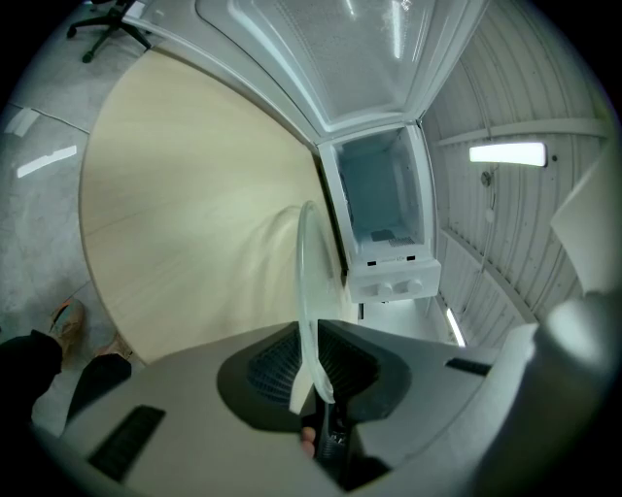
[request] how far between the spot at x=210, y=237 and the spot at x=419, y=233
Answer in inches.
[reply] Roughly 16.5in
[request] Given the spot at x=419, y=233 and the spot at x=431, y=212, return the one farther from the camera.
[reply] The spot at x=419, y=233
[request] checking depth order, the spot at x=283, y=231 or the spot at x=329, y=123 nearer the camera?
[reply] The spot at x=283, y=231
[request] How far apart, point to point, are the spot at x=431, y=212 and the spot at x=229, y=256 in inches?
[reply] Roughly 15.4in
[request] Could you check if the spot at x=425, y=280 is closer to the camera than 9in?
[reply] No
[request] Check whether the distance from the camera to the spot at x=210, y=237 is below 2in.
[reply] No
